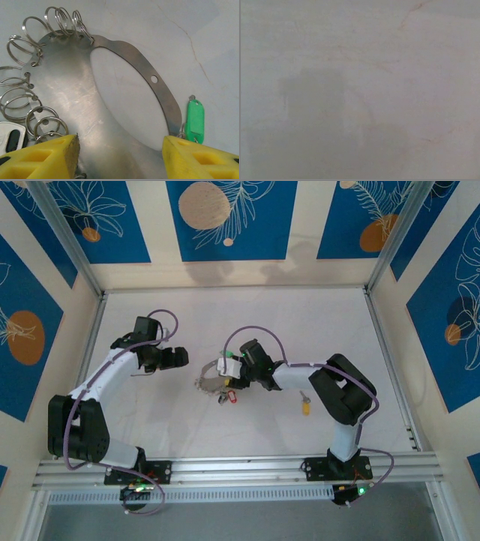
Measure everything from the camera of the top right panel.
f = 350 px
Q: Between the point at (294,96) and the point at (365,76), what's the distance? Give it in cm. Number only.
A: 3.8
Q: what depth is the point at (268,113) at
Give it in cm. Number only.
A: 18.1
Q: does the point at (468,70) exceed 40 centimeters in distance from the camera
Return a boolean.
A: False
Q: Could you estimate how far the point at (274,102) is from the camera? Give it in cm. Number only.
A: 18.2
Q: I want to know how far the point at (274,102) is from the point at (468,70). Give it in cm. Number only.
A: 10.6
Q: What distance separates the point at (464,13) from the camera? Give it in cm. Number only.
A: 19.4
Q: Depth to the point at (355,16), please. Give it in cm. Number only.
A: 18.7
